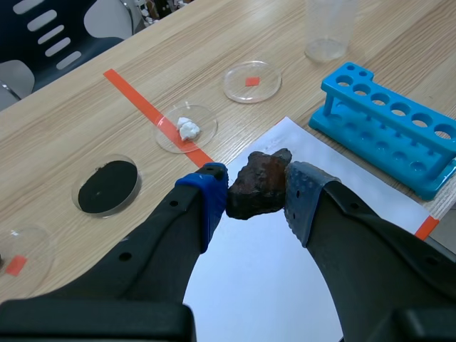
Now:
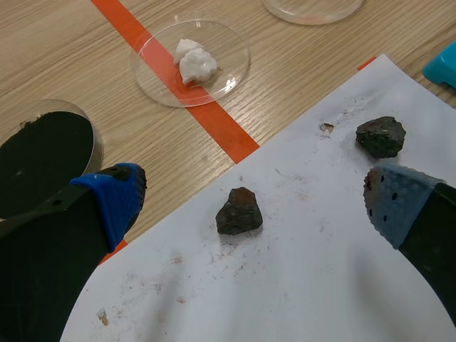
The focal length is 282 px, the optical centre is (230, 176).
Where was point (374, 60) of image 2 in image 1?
[282, 119]
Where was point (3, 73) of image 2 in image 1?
[82, 143]
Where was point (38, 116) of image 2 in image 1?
[105, 164]
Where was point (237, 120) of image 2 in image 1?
[211, 157]
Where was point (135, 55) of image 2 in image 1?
[155, 127]
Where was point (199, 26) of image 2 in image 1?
[189, 108]
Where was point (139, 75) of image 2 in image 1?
[158, 138]
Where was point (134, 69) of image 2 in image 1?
[155, 135]
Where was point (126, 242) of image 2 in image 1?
hidden
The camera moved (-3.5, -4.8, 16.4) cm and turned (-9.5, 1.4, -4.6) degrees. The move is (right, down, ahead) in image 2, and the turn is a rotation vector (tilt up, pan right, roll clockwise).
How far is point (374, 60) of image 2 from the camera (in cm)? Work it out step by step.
In image 1: (282, 119)
Lens distortion: small
With the camera's turn undone = (282, 119) rotated by (9.5, -1.4, 4.6) degrees = (284, 73)
Disparity in x = 284 - 374 = -90 px
Pixels from centre = 284 - 230 = 54 px
Depth = (focal length * move right - pixels from centre * move ahead) / disparity = (282 * (-3.5) - 54 * 16.4) / (-90) = (-987 - 885.6) / (-90) = -1872.6 / (-90) = 20.8 cm
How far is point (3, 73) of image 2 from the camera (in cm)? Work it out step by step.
In image 1: (82, 143)
Lens distortion: small
With the camera's turn undone = (82, 143) rotated by (9.5, -1.4, 4.6) degrees = (72, 81)
Disparity in x = 72 - 3 = 69 px
Pixels from centre = 72 - 230 = -158 px
Depth = (focal length * move right - pixels from centre * move ahead) / disparity = (282 * (-3.5) - (-158) * 16.4) / 69 = (-987 - (-2591.2)) / 69 = 1604.2 / 69 = 23.2 cm
